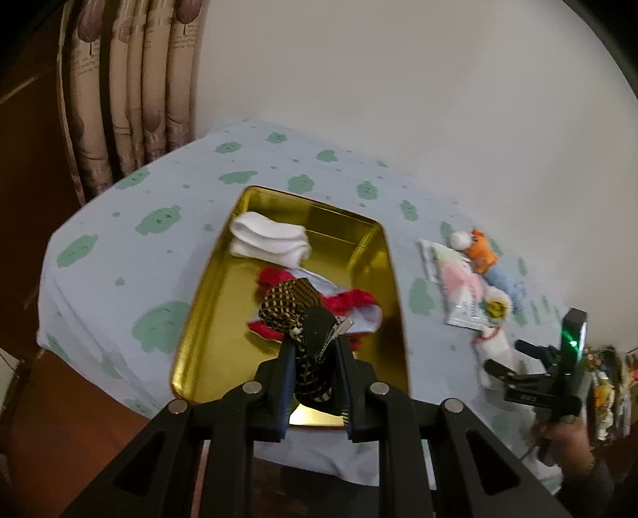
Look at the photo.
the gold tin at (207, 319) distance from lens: 20 cm
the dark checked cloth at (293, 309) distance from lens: 14 cm
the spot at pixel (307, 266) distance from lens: 28 cm
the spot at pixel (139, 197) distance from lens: 27 cm
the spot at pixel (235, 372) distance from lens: 19 cm
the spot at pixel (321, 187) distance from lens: 41 cm
